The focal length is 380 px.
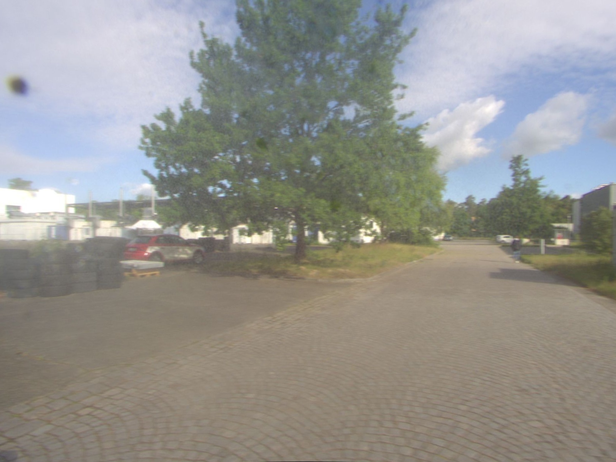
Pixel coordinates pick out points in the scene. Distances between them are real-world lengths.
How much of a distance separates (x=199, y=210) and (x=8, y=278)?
27.4 ft

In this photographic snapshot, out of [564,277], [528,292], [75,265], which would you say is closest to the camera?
[75,265]

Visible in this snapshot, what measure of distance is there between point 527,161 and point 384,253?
49.2m

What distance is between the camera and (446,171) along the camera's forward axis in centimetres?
3903

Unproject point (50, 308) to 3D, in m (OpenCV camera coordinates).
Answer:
(-5.14, 1.48, 7.46)

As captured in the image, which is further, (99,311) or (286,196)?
(286,196)

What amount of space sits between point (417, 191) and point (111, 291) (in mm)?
24854

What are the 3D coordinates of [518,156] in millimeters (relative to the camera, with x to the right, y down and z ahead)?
(33224, -11346, 60300)

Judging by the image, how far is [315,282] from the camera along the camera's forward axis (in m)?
12.7

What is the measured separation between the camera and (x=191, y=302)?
27.2 ft

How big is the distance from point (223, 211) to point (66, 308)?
24.6 ft

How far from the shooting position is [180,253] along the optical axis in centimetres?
1760

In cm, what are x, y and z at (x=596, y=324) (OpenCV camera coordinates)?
(496, 155, 653)

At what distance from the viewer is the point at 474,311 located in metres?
7.73

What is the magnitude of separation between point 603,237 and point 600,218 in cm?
115

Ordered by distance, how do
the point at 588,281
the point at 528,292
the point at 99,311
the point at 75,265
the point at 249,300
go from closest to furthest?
the point at 99,311 → the point at 249,300 → the point at 75,265 → the point at 528,292 → the point at 588,281

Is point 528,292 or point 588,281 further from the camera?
point 588,281

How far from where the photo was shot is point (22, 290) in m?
8.81

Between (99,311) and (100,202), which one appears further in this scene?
(100,202)

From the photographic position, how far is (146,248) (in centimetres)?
1622

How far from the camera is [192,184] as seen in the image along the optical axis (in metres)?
12.4

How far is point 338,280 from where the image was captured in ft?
42.3

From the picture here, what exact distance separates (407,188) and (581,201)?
61.7m
